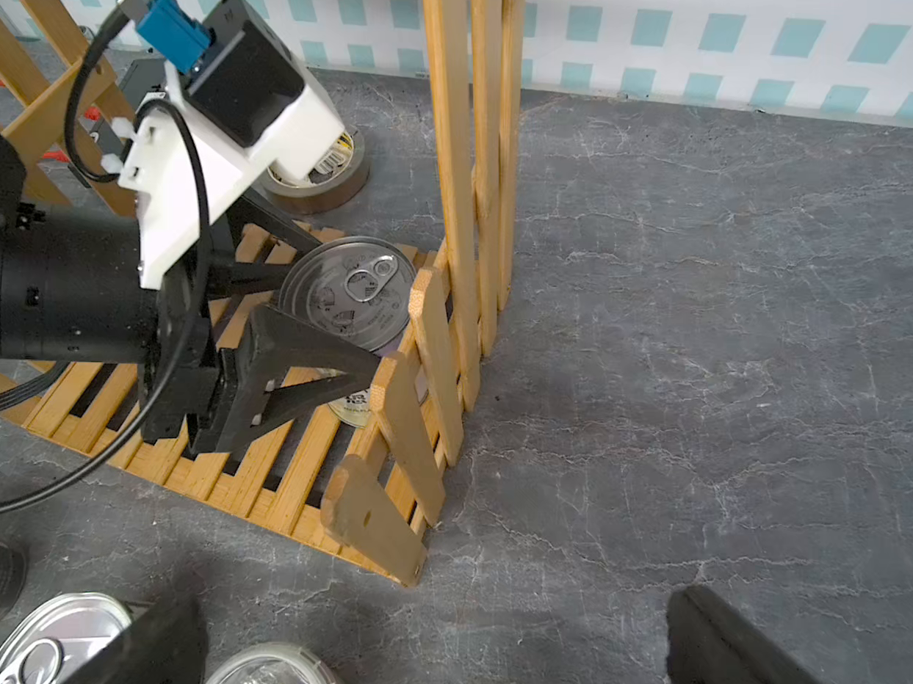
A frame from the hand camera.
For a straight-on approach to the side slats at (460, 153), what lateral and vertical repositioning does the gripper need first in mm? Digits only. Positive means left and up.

(-8, 69)

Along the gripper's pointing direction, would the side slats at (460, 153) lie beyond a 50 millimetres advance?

yes

